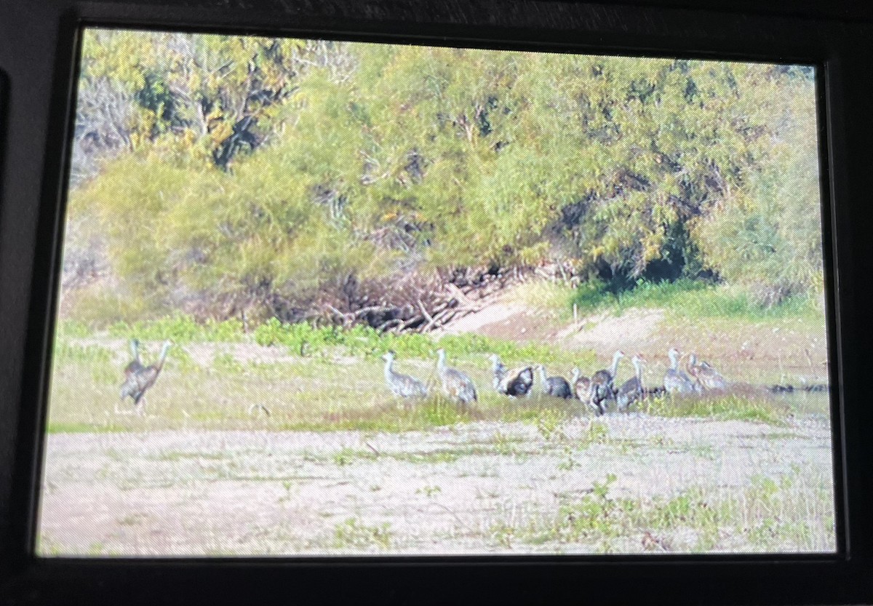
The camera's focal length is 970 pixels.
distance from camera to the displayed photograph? 3.2 in
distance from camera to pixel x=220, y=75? 3.2 in
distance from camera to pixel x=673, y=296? 3.2 in
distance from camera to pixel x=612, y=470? 3.2 in
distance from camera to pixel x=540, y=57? 3.3 in
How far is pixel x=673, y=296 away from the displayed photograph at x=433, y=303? 0.8 in
